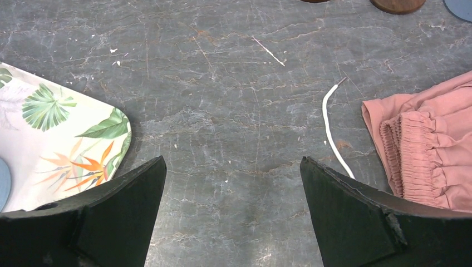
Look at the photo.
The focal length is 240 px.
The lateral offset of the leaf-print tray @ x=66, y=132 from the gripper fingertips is 22.0 cm to the left.
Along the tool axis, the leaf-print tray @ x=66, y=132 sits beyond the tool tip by 11.9 cm.
